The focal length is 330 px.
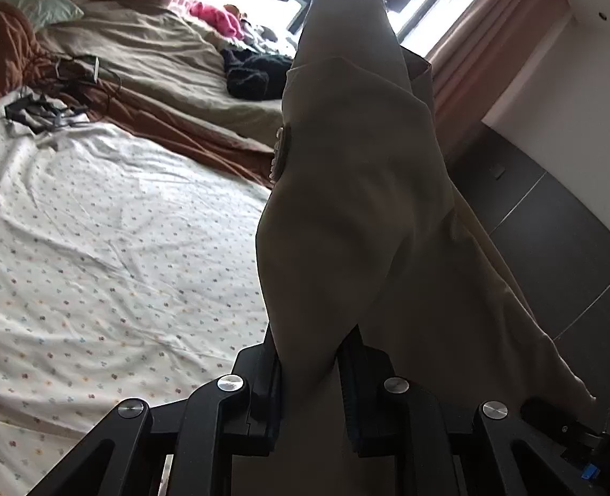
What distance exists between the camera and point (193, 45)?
1.15 m

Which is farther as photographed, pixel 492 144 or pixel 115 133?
pixel 492 144

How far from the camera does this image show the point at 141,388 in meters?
0.33

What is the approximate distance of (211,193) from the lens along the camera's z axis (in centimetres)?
73.6

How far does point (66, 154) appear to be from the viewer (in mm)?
514

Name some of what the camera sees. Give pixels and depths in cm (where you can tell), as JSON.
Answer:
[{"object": "large beige garment", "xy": [361, 184]}, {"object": "flowered bed sheet", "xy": [41, 265], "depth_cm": 33.6}]

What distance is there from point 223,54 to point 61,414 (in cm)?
147.8

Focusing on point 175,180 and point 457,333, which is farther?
point 175,180

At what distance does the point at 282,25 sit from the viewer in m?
2.05

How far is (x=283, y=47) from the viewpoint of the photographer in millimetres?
1795

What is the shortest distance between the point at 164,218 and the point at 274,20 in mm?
2155

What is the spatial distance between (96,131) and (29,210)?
0.32 meters

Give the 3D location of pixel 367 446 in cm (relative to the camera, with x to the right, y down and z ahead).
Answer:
(1.4, 4.6, 6.6)

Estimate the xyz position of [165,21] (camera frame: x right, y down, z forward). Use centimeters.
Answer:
(-60.2, -95.7, 105.7)

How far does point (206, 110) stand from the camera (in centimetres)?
89.9

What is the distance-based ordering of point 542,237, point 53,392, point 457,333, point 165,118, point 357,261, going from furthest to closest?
point 542,237
point 165,118
point 53,392
point 457,333
point 357,261

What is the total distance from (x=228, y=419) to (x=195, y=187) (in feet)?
2.31

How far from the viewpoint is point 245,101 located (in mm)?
1060
